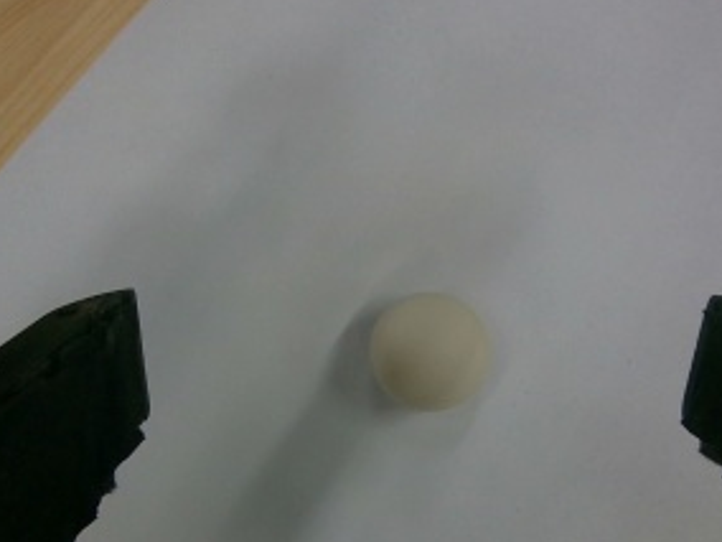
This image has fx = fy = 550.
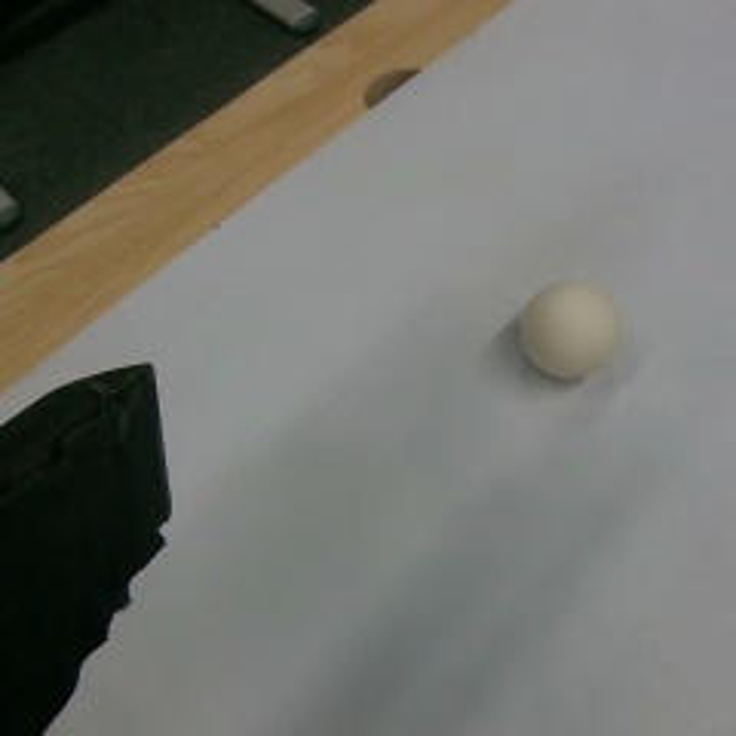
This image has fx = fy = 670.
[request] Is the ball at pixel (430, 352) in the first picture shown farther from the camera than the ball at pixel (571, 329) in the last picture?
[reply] no
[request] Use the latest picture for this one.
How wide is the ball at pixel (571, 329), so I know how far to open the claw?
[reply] approx. 40 millimeters
